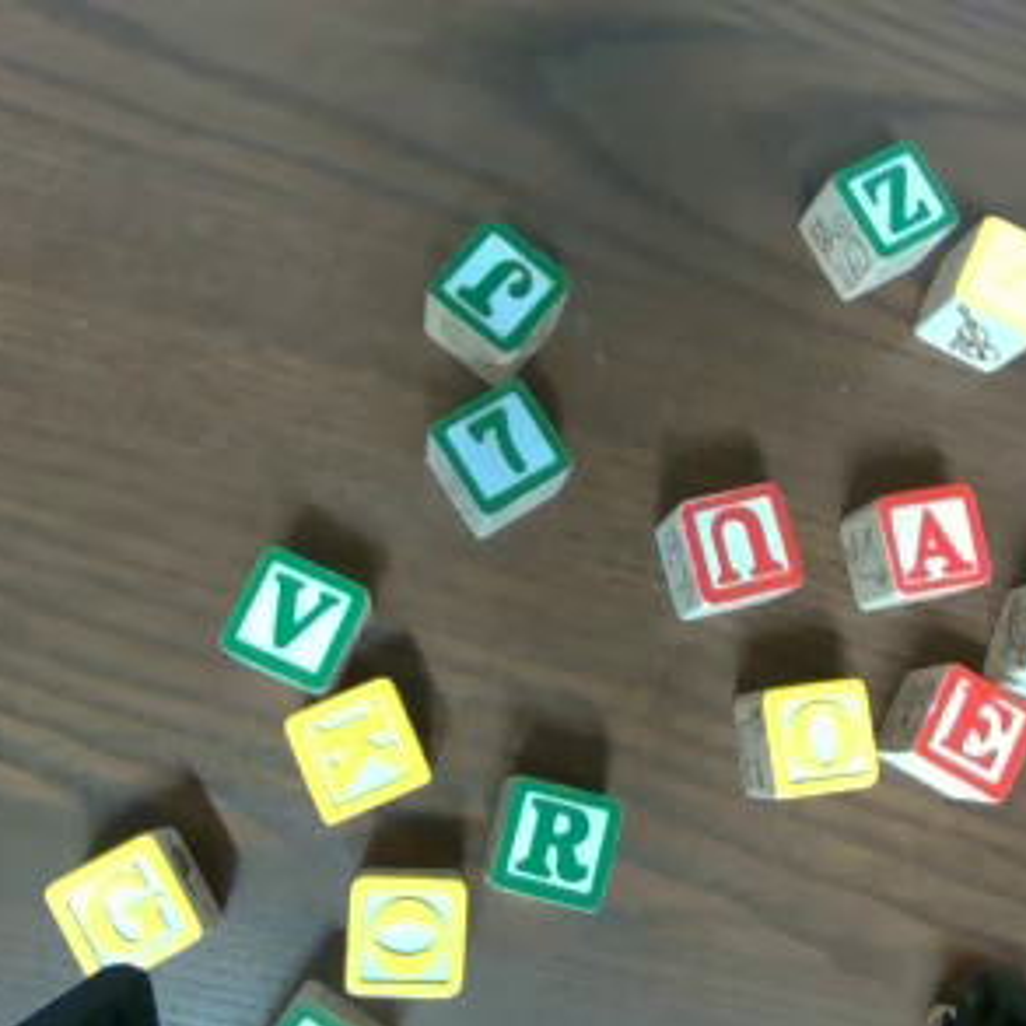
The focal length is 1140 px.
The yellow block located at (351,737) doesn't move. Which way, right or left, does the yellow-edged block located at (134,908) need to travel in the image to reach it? right
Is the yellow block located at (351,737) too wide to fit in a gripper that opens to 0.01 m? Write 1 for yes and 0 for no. 1
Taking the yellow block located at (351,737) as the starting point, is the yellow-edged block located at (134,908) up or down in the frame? down
